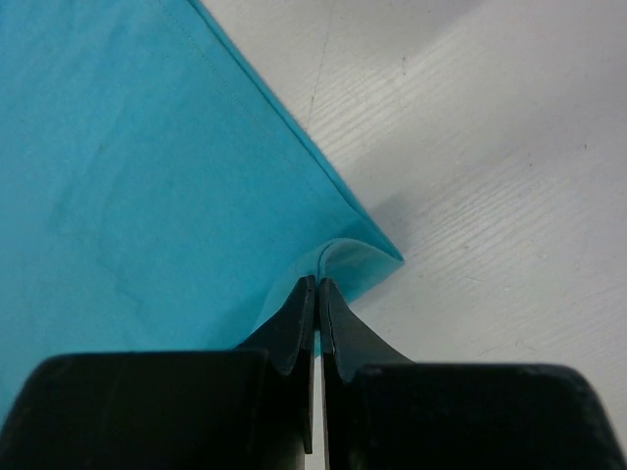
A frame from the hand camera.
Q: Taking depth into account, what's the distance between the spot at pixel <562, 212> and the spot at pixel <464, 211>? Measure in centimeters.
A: 4.9
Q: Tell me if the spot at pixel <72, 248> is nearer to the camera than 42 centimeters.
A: Yes
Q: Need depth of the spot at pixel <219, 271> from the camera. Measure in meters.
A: 0.228
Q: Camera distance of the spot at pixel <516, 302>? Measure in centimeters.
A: 21.0
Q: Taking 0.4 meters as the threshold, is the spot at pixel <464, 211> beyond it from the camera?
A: No
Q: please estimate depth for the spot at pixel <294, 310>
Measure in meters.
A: 0.108
